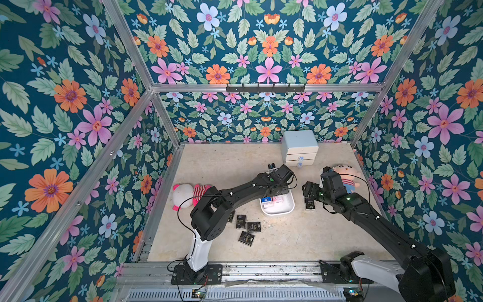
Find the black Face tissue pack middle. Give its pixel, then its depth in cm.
(240, 223), 86.7 cm
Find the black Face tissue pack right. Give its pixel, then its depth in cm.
(255, 226), 85.6 cm
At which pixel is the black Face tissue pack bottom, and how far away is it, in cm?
(245, 237), 82.5 cm
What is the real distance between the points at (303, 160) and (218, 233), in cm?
67.7
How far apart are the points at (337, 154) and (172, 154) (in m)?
1.077
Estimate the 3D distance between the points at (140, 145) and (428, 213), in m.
1.296
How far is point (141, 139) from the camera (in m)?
0.916
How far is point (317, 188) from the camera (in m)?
0.752
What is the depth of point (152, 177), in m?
1.010
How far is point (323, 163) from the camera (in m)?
1.141
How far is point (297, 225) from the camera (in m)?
0.889
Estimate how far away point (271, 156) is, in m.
1.158
